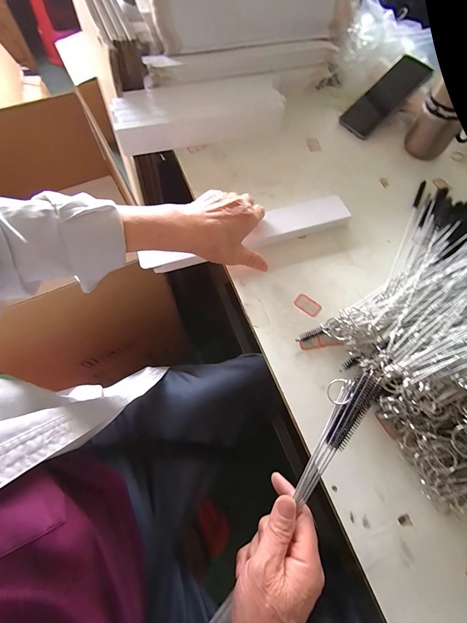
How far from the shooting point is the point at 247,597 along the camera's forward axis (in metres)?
0.236

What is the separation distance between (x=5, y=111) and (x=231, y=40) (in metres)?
0.615

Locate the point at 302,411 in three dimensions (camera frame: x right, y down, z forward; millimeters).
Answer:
(84, 122, 345)

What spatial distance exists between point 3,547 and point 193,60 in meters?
0.706

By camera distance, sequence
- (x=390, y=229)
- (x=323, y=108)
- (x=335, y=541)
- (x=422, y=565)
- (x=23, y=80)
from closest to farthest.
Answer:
(x=422, y=565) → (x=390, y=229) → (x=323, y=108) → (x=335, y=541) → (x=23, y=80)

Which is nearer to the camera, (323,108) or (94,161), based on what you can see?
(323,108)

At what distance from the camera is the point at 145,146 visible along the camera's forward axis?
52.0cm

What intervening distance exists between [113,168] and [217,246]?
0.783m

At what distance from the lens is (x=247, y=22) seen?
19.69 inches

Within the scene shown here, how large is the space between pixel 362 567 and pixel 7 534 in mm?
309

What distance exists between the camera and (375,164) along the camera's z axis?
0.534 meters

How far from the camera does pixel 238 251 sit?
0.367 metres

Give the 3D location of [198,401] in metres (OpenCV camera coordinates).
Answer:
(-0.060, 0.153, 0.486)

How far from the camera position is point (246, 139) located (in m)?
0.536

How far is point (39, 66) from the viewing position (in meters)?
1.725

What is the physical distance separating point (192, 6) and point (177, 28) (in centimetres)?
4.3

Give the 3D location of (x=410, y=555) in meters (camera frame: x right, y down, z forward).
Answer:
(0.176, 0.243, 0.283)

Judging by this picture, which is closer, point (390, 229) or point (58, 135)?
point (390, 229)

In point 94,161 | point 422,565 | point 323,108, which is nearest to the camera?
point 422,565

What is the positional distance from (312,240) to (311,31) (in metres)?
0.412

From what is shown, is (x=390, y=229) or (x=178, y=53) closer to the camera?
(x=390, y=229)

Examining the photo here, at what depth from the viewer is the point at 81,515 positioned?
0.243 meters

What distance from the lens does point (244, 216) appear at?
0.359 meters
